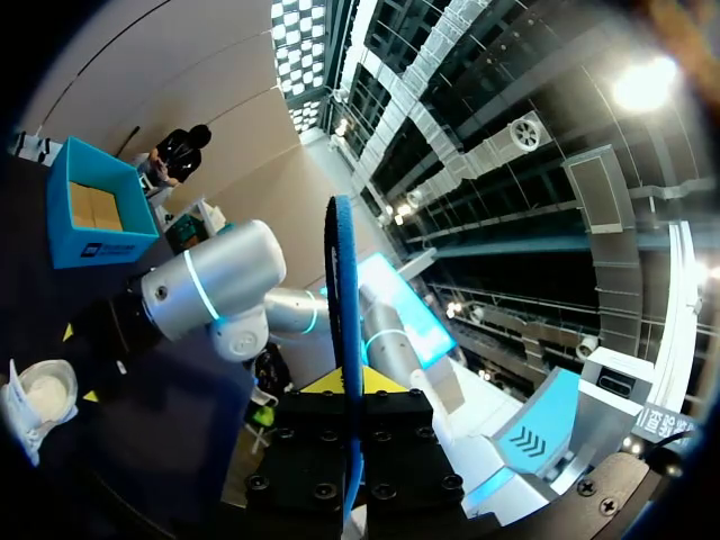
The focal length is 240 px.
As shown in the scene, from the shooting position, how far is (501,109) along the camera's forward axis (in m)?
3.009

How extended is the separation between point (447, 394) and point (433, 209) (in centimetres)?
598.6

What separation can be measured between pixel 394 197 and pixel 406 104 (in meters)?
3.760

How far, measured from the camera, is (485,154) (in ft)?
11.889

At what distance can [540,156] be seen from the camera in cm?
317.2

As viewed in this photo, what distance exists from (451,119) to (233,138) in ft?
15.111

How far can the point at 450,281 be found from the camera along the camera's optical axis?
26.242ft

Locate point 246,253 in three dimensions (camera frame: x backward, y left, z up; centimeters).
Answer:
(-25.7, 13.0, 2.6)

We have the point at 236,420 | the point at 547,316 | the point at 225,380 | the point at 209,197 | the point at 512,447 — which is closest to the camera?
the point at 236,420

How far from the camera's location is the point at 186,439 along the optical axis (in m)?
0.358

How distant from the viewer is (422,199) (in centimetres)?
627.4

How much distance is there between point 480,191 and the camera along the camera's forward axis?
513.5 centimetres

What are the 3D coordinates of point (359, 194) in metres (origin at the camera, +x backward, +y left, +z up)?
(-8.358, -0.048, 2.981)

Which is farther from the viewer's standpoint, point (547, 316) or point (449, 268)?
point (449, 268)

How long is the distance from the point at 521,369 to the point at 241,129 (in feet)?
29.535

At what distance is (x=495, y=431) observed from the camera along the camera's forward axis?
2074 mm

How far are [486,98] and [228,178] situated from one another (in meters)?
4.675

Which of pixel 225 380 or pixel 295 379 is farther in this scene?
pixel 295 379

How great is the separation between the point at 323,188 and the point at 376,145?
4.806 meters

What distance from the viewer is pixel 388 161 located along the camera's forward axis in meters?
6.841

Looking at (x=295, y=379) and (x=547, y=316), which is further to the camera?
(x=547, y=316)

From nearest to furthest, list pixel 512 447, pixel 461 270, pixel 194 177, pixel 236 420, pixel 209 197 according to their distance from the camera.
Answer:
pixel 236 420 → pixel 512 447 → pixel 194 177 → pixel 209 197 → pixel 461 270

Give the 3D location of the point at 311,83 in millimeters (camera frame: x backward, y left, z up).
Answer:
(-5445, 1442, 5883)
